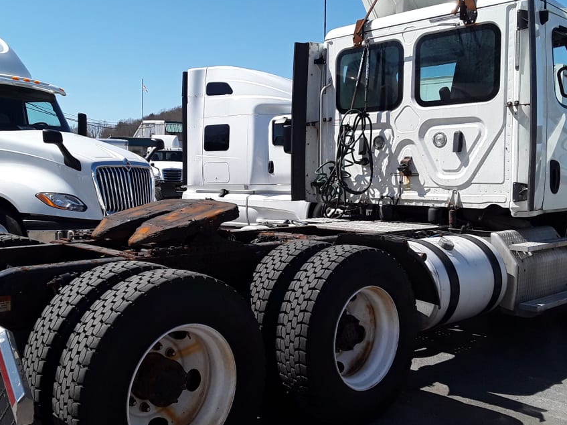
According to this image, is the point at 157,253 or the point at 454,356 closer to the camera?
the point at 157,253

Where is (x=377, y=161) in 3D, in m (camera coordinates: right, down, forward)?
(0.93, -0.51, 6.40)

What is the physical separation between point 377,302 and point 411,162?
232 cm

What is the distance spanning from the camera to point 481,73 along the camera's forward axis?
5738mm

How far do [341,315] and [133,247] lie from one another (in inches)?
51.9

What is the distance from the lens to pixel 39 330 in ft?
9.38

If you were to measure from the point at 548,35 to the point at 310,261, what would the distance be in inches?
133

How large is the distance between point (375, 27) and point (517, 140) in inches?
72.0

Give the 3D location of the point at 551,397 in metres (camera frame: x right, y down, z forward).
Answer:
(1.90, 1.31, 4.66)

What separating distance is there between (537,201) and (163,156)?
780 inches

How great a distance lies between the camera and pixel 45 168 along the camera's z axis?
776 cm

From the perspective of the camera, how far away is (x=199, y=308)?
3.01 metres

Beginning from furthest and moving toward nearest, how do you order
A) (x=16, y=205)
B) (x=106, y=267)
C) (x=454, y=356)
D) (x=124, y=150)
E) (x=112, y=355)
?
(x=124, y=150), (x=16, y=205), (x=454, y=356), (x=106, y=267), (x=112, y=355)

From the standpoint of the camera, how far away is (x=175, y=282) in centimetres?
293

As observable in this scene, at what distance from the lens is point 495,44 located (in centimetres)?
565

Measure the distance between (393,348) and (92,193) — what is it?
4903 millimetres

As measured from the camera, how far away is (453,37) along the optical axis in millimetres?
5892

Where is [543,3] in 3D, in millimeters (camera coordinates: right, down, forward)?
(2256, -1814, 5651)

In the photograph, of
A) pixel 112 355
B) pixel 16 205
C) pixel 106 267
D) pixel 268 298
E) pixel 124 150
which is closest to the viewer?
pixel 112 355

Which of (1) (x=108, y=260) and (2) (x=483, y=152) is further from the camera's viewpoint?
(2) (x=483, y=152)

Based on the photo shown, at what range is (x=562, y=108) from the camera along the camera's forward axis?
5.96 m

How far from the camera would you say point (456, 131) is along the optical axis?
19.2ft
